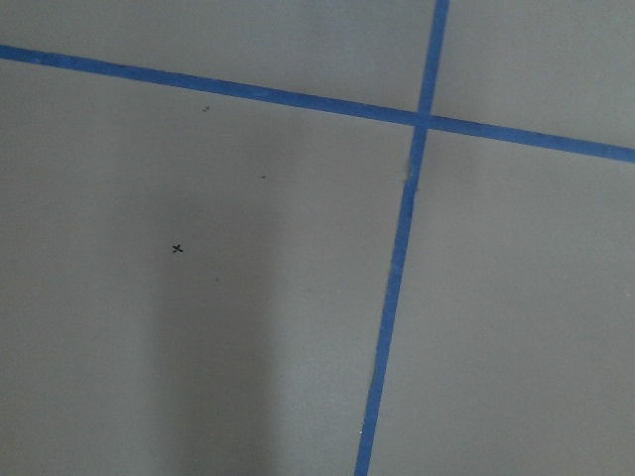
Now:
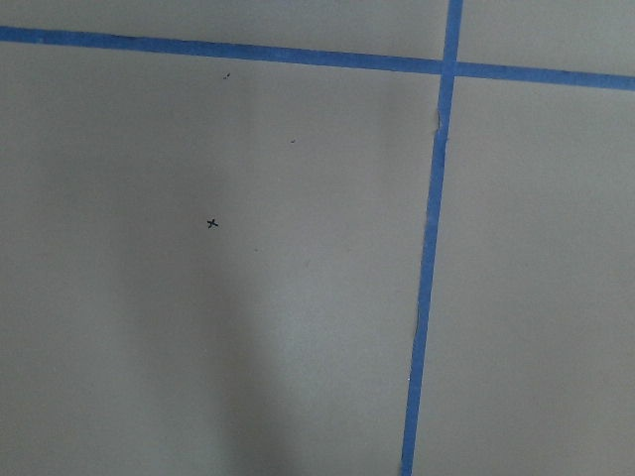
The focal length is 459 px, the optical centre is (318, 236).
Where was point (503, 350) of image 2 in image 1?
[462, 412]
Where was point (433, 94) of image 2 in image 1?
[405, 144]
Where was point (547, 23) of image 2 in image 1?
[523, 85]
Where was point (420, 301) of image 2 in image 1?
[378, 350]
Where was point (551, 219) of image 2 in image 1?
[519, 279]
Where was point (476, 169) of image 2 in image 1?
[445, 221]
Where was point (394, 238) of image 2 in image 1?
[356, 282]
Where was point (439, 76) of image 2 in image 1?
[412, 128]
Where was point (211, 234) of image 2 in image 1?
[175, 259]
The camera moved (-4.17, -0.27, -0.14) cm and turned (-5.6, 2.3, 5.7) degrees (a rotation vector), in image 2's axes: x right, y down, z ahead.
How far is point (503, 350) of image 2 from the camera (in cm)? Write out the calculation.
In image 1: (462, 412)
Lens distortion: small
Without the rotation = (462, 412) rotated by (5.6, -2.3, -5.7) degrees = (452, 347)
Disparity in x = 452 - 503 = -51 px
Pixels from centre = 452 - 318 = 134 px
Depth = (focal length × move right - pixels from centre × move ahead) / disparity = (459 × (-4.17) - 134 × (-0.14)) / (-51) = (-1914.03 - (-18.76)) / (-51) = -1895.27 / (-51) = 37.2 cm
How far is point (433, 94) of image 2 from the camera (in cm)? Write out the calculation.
In image 1: (405, 144)
Lens distortion: small
Without the rotation = (405, 144) rotated by (5.6, -2.3, -5.7) degrees = (376, 90)
Disparity in x = 376 - 433 = -57 px
Pixels from centre = 376 - 318 = 58 px
Depth = (focal length × move right - pixels from centre × move ahead) / disparity = (459 × (-4.17) - 58 × (-0.14)) / (-57) = (-1914.03 - (-8.12)) / (-57) = -1905.91 / (-57) = 33.4 cm
